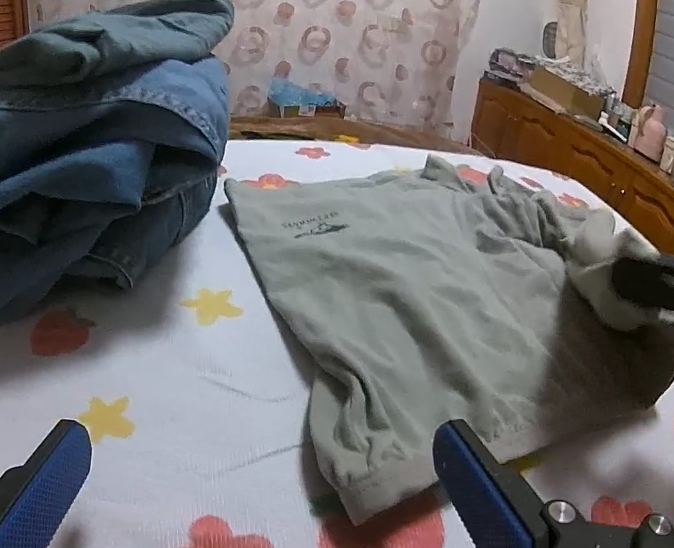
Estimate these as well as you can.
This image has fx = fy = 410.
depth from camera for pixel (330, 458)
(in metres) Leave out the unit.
0.135
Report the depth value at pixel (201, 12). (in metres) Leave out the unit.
0.260
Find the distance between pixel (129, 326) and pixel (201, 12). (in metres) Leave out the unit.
0.247
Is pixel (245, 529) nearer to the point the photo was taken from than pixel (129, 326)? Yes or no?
yes
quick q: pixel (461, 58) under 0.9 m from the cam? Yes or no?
no
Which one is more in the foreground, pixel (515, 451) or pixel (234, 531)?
pixel (234, 531)
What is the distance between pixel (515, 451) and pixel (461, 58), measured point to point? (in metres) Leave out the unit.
2.413
